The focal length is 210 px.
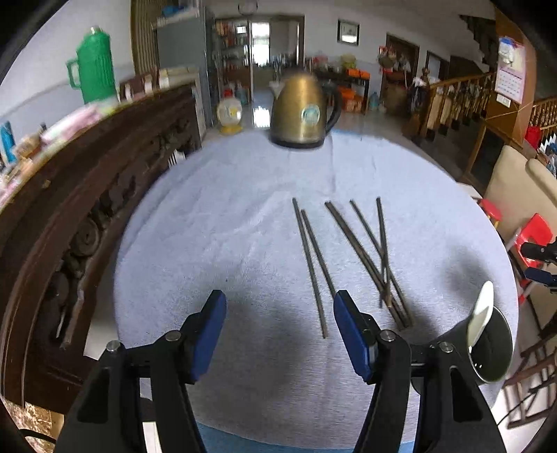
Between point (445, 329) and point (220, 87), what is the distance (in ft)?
12.571

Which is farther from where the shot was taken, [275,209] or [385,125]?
[385,125]

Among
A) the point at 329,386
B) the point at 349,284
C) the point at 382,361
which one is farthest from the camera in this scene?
the point at 349,284

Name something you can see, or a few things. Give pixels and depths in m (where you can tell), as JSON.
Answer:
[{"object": "dark carved wooden sideboard", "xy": [70, 216]}, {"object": "brass kettle", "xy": [303, 112], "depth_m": 0.471}, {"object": "green thermos", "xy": [94, 66]}, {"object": "white spoon", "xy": [482, 310]}, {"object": "metal utensil cup", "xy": [494, 348]}]

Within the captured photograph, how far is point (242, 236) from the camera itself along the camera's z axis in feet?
1.042

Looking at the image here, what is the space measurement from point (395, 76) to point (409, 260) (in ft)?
17.850

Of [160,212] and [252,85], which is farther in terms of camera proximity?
[252,85]

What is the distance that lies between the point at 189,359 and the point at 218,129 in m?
2.848

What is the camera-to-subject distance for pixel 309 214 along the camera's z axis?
13.91 inches

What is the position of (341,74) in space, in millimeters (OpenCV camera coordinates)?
(1178, -3047, 2951)

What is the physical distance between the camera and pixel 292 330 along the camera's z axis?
0.222 m

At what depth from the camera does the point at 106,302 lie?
0.247 meters

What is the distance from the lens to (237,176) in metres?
0.437

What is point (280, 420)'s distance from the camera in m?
0.152

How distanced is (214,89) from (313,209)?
3.113 meters

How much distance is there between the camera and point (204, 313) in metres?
0.088

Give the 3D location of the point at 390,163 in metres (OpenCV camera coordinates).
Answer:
(0.319, -0.213, 0.515)

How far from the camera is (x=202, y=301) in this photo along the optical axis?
243 mm
